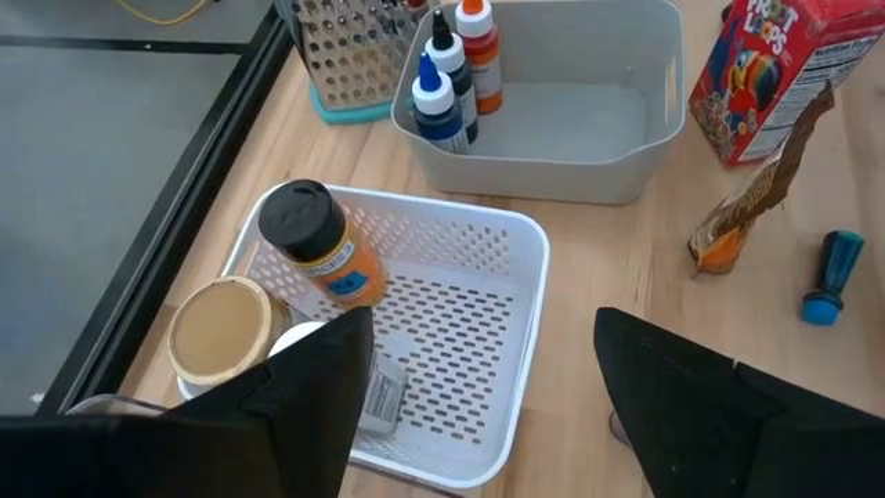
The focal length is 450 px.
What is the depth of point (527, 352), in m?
0.231
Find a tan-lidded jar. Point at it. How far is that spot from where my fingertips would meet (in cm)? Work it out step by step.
Where the fingertips would meet: pixel (487, 331), depth ≈ 11.0 cm
Tan-lidded jar: pixel (219, 329), depth ≈ 22.8 cm
Forward = object depth − fingertip depth = 22.8 − 11.0 = 11.8 cm
Right of the fingertips ≈ -12.7 cm
Down from the fingertips ≈ 2.0 cm
Straight-line distance = √(forward² + right² + down²) = √(11.8² + (-12.7)² + 2.0²) = 17.5 cm
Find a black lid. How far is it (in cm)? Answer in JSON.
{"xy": [321, 246], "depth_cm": 25.8}
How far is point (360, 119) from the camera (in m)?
0.428
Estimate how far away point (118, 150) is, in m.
1.779
